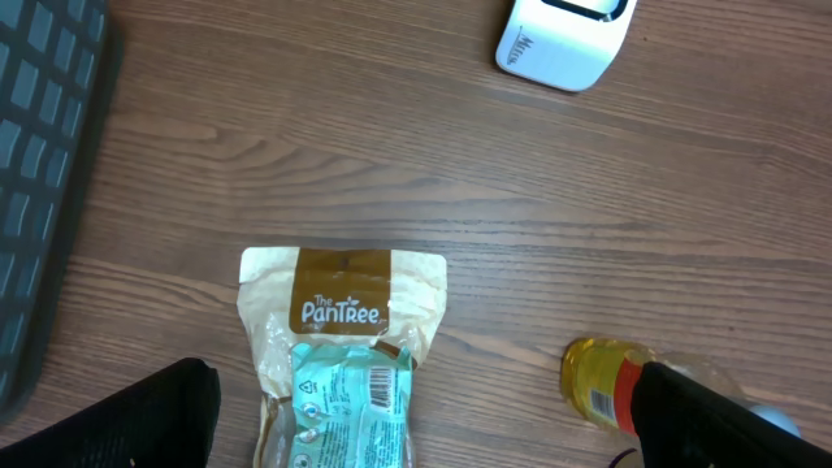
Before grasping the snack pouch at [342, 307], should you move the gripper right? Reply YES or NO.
NO
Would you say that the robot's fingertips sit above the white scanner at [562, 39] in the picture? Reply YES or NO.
NO
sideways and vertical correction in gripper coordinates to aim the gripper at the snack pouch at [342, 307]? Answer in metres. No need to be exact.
0.05 metres to the left; 0.10 metres down
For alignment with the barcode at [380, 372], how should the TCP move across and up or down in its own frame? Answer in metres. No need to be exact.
0.02 metres to the left; 0.13 metres down
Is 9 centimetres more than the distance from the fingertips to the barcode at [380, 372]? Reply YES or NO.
NO
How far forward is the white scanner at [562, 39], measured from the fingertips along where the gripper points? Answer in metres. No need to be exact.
0.29 metres
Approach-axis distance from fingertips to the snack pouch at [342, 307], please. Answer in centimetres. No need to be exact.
17 centimetres
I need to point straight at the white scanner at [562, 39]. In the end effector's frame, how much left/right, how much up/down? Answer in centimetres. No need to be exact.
11 centimetres to the right; 7 centimetres up
